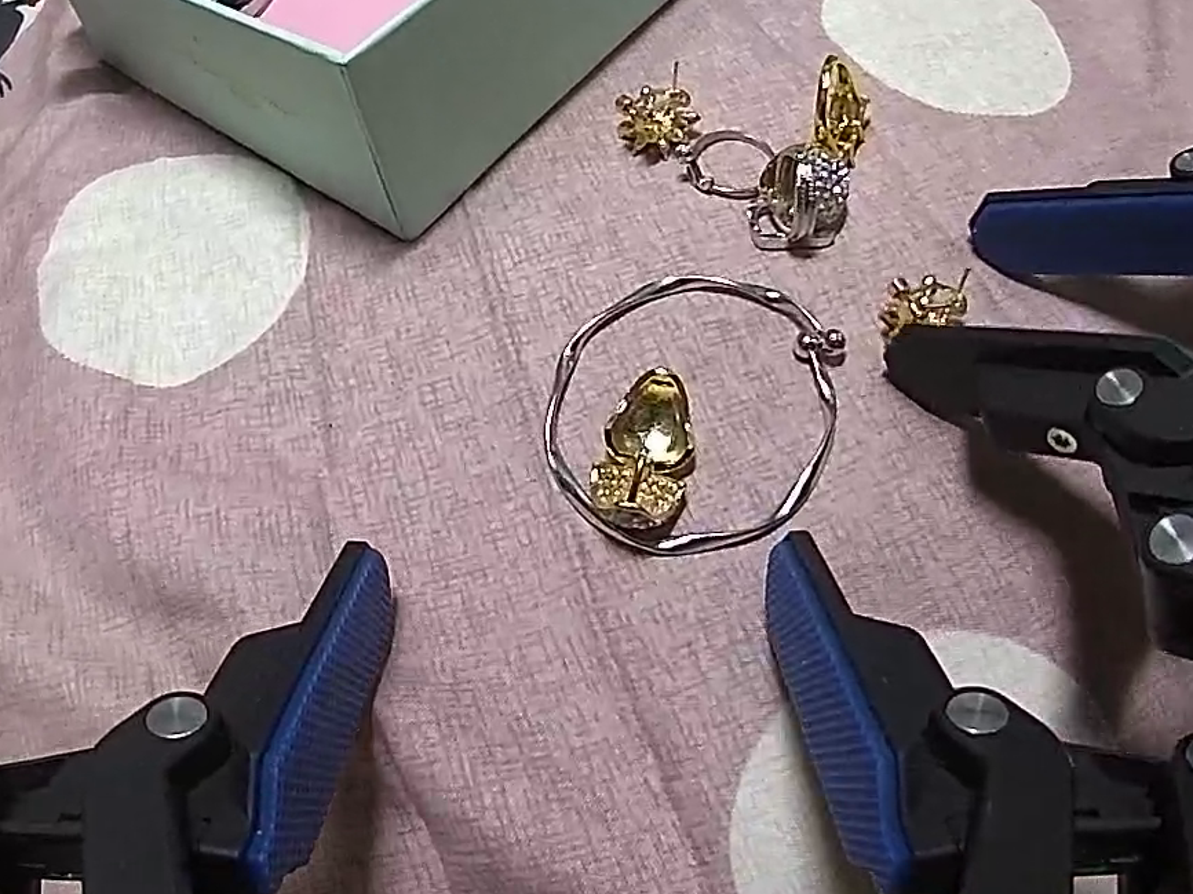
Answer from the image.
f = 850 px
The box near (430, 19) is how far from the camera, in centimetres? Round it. approx. 14 centimetres
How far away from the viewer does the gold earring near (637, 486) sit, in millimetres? approx. 136 millimetres
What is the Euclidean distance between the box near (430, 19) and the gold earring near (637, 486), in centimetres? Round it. approx. 9 centimetres
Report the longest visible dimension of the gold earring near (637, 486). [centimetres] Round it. approx. 3 centimetres
